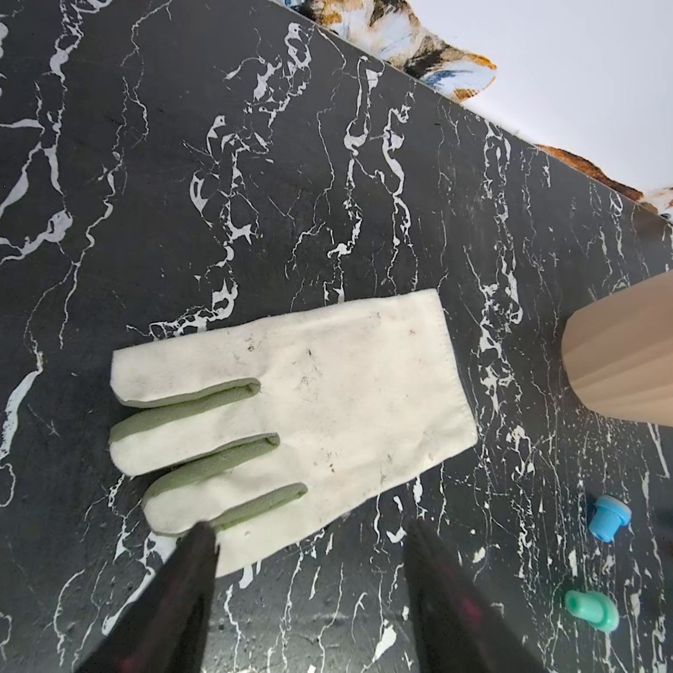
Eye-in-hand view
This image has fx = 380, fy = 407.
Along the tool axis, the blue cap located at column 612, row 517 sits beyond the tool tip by 172 mm.
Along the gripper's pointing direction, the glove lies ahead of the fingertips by 141 mm.
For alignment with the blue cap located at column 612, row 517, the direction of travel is right.
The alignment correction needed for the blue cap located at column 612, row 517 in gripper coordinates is 274 mm to the right and 212 mm down.
